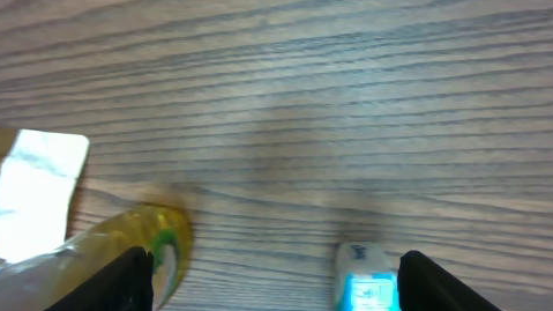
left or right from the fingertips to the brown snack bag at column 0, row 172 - left
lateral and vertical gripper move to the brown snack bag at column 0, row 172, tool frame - left 170 mm, then down 42 mm
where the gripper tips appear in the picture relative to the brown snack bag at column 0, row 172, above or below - below
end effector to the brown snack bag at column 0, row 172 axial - 117 mm
